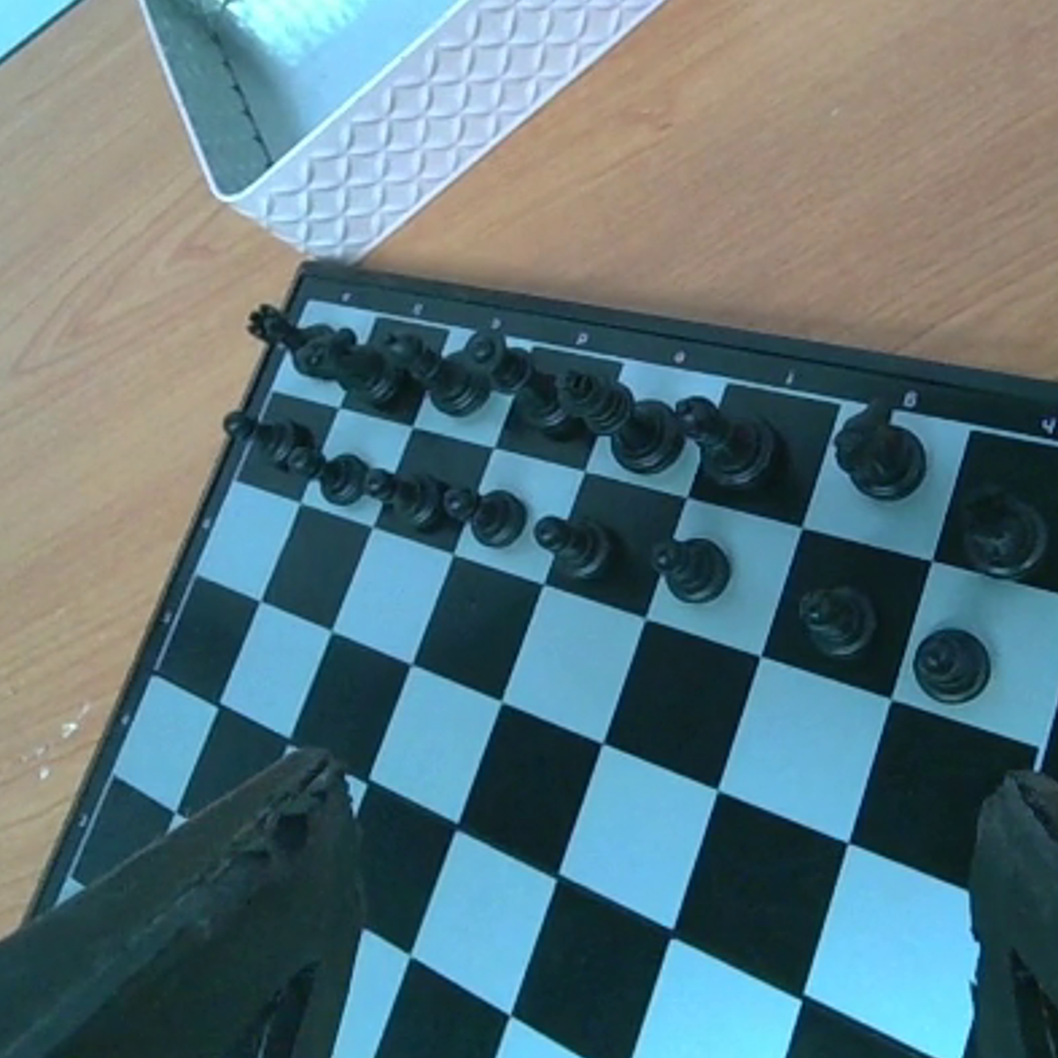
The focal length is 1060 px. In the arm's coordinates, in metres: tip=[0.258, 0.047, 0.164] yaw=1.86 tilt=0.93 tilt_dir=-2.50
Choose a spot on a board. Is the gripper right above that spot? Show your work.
Board: at (671, 835)
Where the gripper would land: (984, 832)
Gap right in the image: about -0.066 m
Gap up in the image: about 0.000 m
Image right, in the arm's axes = (cos(yaw), sin(yaw)) = (cos(1.86), sin(1.86)) = (-0.285, 0.958)
Image up, in the arm's axes = (-sin(yaw), cos(yaw)) = (-0.958, -0.285)
Move = gap right * image right + gap up * image up = -0.066 * (-0.285, 0.958) + 0.000 * (-0.958, -0.285) = (0.019, -0.063) m
Target = tip + move = (0.258, 0.047) + (0.019, -0.063) = (0.277, -0.016) m
Length of the move = sqrt(0.019^2 + (-0.063)^2) = 0.066 m
Lined up (within 0.02 m)? 0.066 >= 0.02, so no
